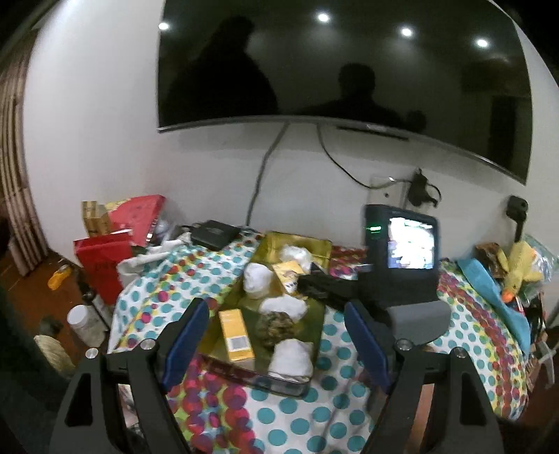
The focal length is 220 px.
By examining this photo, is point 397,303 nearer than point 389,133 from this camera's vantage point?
Yes

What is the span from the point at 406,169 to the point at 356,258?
258 millimetres

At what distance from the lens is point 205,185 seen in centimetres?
57.5

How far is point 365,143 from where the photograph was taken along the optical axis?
0.422 metres

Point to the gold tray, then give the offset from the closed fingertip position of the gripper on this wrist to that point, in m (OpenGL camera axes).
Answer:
(314, 324), offset (0.067, -0.110, -0.215)

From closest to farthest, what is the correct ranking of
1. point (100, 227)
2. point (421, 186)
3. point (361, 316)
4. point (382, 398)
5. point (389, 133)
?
point (361, 316) → point (382, 398) → point (389, 133) → point (421, 186) → point (100, 227)

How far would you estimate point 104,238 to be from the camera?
1.277ft

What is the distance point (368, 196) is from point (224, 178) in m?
0.376

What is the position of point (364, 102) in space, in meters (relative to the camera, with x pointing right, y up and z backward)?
(0.159, 0.248, -0.300)

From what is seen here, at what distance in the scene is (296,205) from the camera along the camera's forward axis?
543mm

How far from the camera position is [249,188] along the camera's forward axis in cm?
54.9

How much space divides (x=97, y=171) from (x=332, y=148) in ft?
3.014

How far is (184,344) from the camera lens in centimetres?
8.0

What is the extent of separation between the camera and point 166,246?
492 millimetres

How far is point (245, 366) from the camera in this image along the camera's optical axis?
240 mm

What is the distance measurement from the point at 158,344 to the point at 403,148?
543 mm

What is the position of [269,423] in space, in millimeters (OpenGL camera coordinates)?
(-7, -233, -200)

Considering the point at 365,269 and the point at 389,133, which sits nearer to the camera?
the point at 365,269
